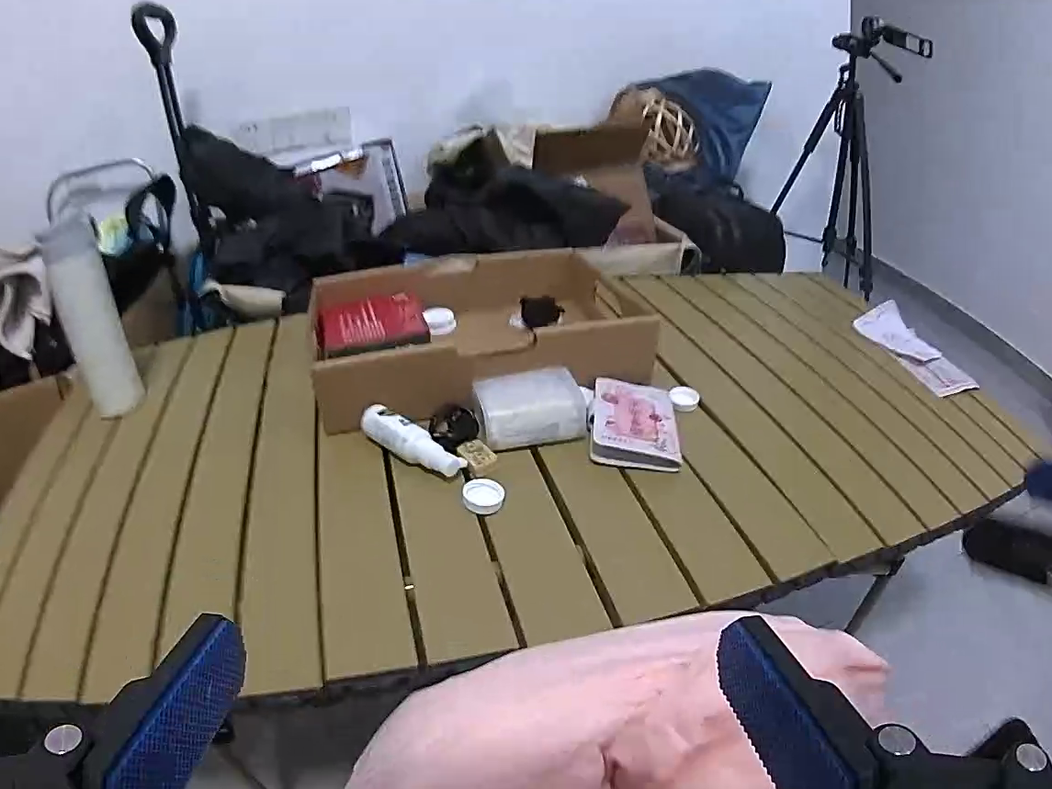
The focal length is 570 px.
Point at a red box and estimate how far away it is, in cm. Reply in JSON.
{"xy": [371, 322], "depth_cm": 55.9}
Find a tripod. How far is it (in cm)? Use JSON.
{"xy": [846, 156], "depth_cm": 96.7}
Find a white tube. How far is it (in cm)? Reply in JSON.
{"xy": [411, 439], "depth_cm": 42.7}
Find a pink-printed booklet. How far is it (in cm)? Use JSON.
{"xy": [637, 422], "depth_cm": 44.6}
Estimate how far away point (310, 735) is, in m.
0.736
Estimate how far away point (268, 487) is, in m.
0.426
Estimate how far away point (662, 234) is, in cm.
88.4
